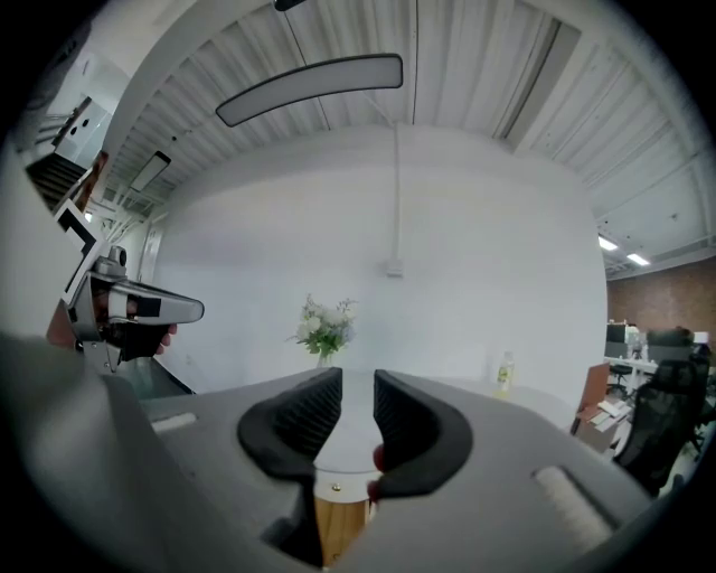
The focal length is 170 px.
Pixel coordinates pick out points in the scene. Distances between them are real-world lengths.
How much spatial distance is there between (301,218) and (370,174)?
1.845 ft

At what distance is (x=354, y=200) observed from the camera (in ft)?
3.33

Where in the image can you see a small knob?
(335, 487)

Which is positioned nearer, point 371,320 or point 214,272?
point 371,320

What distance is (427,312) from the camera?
0.86m

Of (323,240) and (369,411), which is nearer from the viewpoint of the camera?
(369,411)

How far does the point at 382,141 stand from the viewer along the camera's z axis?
3.460 ft

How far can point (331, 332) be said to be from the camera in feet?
1.46

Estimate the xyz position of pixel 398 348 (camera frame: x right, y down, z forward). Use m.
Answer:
(0.215, 0.332, 0.866)

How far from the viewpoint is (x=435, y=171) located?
0.95 meters

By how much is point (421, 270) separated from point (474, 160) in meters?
0.97

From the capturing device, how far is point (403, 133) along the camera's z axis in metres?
1.04

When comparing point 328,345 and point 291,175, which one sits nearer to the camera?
point 328,345

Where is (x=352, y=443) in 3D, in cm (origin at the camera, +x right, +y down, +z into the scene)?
(-1.5, 41.1, 34.8)

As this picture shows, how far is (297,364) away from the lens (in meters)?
0.95

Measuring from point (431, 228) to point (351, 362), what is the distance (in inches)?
34.97

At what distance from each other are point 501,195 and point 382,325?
3.877ft

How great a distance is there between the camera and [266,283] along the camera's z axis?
1.05m
